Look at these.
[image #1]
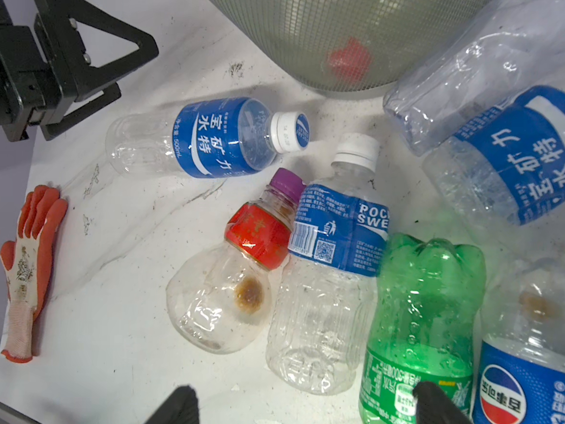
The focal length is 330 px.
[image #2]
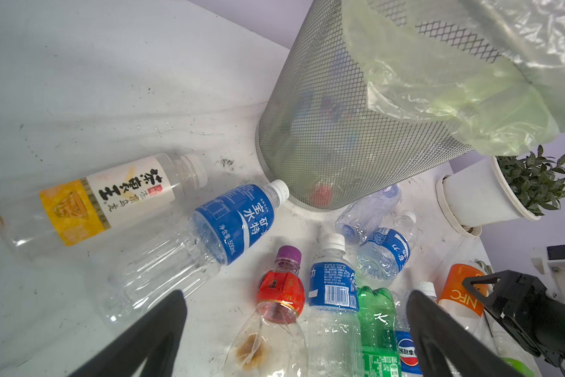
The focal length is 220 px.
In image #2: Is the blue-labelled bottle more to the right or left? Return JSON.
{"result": "left"}
